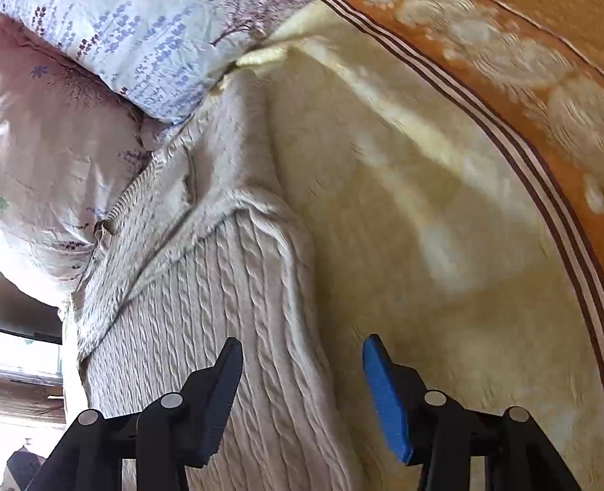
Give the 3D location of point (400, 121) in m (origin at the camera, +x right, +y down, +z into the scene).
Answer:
(0.055, -0.070, 0.148)

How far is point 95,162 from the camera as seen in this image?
1.022 ft

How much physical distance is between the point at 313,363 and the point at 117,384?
0.786ft

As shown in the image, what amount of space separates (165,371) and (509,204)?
227 mm

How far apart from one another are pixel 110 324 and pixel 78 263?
0.808 feet

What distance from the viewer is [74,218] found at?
1.127 feet

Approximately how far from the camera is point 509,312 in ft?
0.302

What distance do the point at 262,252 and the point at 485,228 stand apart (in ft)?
0.358

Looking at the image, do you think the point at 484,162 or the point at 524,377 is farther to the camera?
the point at 484,162

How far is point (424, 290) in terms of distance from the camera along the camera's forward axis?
117mm

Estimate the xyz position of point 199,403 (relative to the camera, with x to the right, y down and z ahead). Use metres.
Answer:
(-0.029, 0.044, 0.071)

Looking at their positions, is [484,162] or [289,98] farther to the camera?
[289,98]

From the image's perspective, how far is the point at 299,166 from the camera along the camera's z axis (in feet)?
0.609

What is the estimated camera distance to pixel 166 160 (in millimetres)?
302

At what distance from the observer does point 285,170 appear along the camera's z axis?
7.57 inches

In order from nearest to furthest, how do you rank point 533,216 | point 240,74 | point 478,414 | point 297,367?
point 478,414 → point 533,216 → point 297,367 → point 240,74

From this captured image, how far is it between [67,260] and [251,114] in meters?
0.433

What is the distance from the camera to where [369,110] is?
0.164 meters

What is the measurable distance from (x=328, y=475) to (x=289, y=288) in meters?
0.092

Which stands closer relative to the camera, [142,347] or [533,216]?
[533,216]

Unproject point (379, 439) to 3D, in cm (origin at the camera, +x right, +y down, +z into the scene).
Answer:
(3.5, 8.5, 10.7)

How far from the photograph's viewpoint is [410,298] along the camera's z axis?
4.74 inches

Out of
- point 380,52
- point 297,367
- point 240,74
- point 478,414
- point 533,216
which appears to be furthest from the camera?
point 240,74
